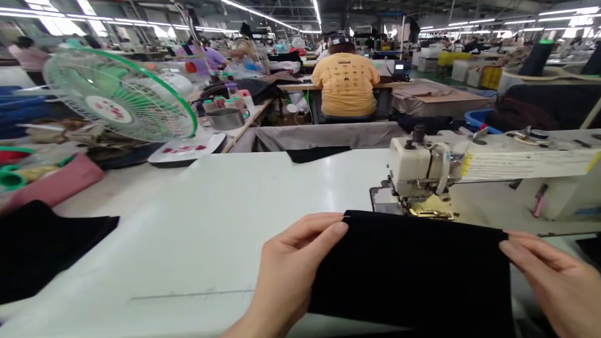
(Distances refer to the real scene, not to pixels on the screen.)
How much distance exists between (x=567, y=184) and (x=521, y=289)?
0.266 meters

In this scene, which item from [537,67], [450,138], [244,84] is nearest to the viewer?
[450,138]

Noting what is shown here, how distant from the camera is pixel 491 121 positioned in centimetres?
100.5

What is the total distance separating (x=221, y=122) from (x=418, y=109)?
1.143m

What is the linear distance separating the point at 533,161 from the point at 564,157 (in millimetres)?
50

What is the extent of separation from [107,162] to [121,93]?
39.0 cm

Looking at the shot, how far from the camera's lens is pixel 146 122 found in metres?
0.767

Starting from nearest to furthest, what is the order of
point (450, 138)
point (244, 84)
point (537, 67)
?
point (450, 138)
point (537, 67)
point (244, 84)

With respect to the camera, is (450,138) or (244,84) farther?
(244,84)

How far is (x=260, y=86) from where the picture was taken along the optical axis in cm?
145.0

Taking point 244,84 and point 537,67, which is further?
point 244,84

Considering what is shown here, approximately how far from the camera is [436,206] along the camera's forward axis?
45.2cm

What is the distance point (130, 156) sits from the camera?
93.6 centimetres

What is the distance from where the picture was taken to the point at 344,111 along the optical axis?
5.060 feet

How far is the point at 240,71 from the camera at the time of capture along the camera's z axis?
236.6 centimetres

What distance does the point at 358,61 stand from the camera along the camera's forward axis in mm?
1356

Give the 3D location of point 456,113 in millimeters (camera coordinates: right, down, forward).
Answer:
(1022, -476, 1269)

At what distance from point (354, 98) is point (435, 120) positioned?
2.038ft

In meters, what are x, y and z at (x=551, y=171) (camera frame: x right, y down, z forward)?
(0.388, 0.014, 0.274)

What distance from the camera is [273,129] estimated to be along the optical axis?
111.9 centimetres

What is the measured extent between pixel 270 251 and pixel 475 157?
304 millimetres

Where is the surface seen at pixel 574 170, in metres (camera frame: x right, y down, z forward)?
(0.427, 0.013, 0.266)
